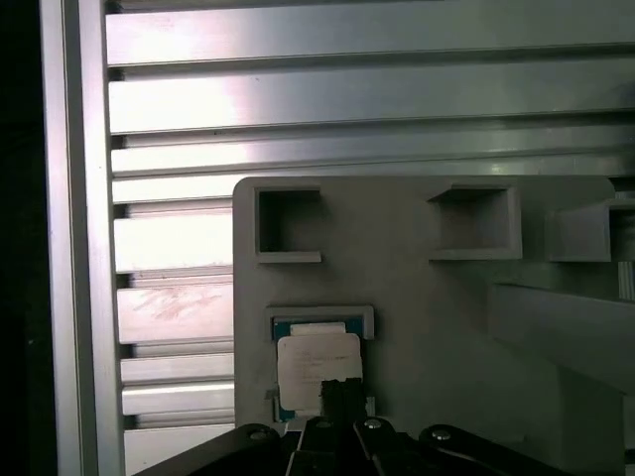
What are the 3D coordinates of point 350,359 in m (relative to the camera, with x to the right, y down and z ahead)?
(0.018, 0.060, 0.202)

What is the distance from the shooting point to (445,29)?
0.230m

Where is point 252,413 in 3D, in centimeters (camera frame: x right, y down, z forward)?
(-3.4, 9.3, 21.3)

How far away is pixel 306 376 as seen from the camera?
0.201 metres

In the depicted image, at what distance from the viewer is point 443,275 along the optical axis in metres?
0.220

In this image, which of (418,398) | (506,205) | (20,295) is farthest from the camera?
(20,295)

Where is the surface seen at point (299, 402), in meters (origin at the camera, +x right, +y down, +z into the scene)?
(-0.008, 0.082, 0.201)

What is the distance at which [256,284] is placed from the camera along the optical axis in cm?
21.8

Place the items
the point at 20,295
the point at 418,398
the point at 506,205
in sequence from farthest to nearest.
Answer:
1. the point at 20,295
2. the point at 418,398
3. the point at 506,205

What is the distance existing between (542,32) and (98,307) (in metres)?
0.305

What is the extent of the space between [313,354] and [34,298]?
112.1 centimetres

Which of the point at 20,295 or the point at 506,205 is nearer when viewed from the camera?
the point at 506,205

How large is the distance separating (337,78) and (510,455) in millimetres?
201

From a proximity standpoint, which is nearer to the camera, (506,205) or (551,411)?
(506,205)

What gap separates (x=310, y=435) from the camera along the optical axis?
10.5 cm

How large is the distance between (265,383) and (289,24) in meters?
0.205

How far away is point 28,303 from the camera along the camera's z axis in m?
1.033

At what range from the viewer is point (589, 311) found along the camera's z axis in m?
0.143

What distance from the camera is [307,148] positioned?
0.747 feet

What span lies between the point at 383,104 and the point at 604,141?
13.4 cm

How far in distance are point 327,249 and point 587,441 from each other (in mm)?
182

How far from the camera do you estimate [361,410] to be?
130mm
